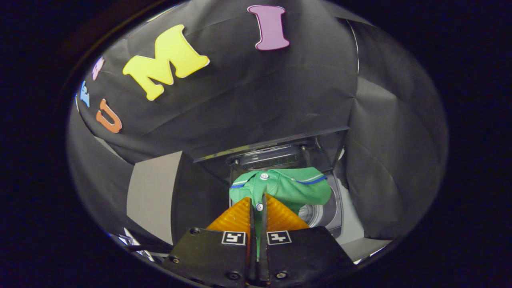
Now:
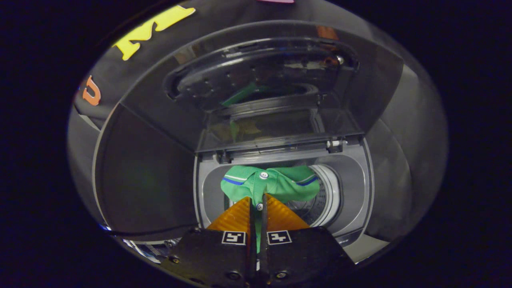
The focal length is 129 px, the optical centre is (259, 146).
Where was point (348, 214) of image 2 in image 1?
[329, 219]
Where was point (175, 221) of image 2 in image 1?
hidden
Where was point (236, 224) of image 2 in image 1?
on the gripper
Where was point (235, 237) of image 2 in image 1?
on the gripper
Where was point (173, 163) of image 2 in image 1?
[213, 194]
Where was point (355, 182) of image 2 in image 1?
[331, 199]
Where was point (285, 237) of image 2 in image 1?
on the gripper
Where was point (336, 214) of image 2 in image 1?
[322, 220]
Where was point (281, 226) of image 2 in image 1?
on the gripper
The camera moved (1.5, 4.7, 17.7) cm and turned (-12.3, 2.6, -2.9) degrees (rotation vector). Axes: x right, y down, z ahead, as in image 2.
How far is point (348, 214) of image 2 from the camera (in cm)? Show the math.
In image 1: (329, 219)
Lens distortion: too large to triangulate
Depth ≈ 16.6 cm
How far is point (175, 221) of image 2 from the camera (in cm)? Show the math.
In image 1: hidden, so can't triangulate
Depth ≈ 20.6 cm
